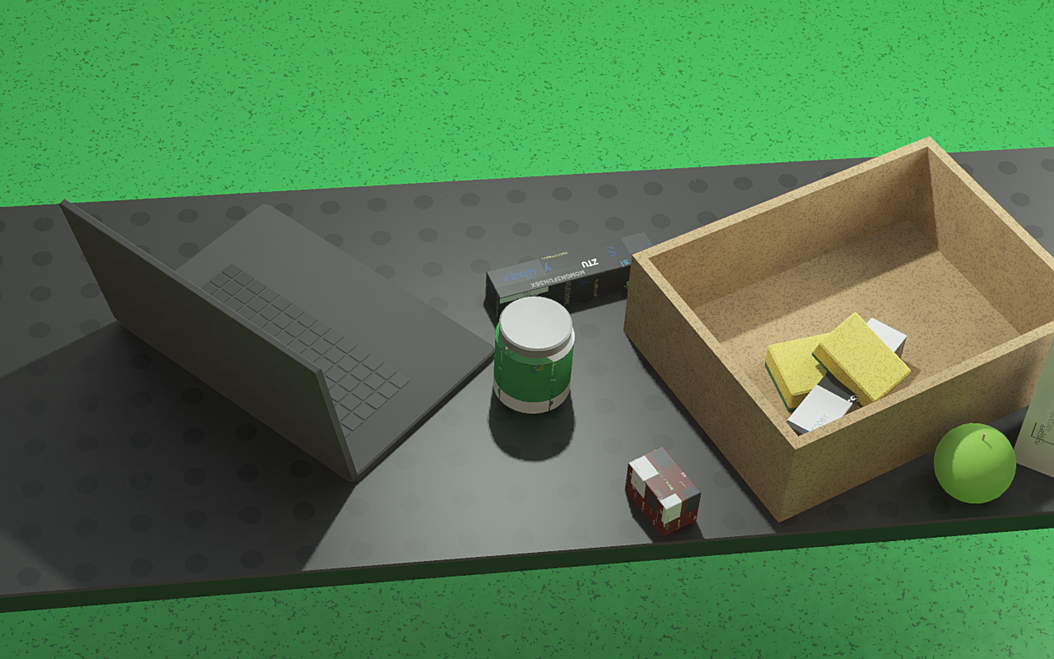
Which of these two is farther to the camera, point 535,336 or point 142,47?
point 142,47

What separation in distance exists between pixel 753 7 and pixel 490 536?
5.851ft

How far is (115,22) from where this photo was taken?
11.453 ft

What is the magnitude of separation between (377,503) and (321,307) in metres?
0.269

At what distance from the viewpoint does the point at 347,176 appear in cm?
326.2

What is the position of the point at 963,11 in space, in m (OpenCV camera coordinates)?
(0.778, -0.567, 3.614)

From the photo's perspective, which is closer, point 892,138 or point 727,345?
point 727,345

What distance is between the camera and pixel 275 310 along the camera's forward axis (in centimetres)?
222.7

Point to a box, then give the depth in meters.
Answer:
(566,274), 2.244 meters

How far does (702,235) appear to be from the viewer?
218.2cm

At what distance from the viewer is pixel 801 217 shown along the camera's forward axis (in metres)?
2.258

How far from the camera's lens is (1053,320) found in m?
2.202

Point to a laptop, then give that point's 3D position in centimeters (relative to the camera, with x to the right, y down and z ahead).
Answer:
(306, 309), at (-24.2, -2.2, 223.1)

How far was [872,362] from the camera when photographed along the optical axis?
2.137 m

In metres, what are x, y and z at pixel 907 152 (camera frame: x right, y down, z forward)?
(0.428, -0.199, 2.284)

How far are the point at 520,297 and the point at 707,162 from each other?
1158mm

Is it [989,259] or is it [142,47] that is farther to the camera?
[142,47]

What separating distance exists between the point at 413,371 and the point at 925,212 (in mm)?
631

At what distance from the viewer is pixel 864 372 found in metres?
2.132
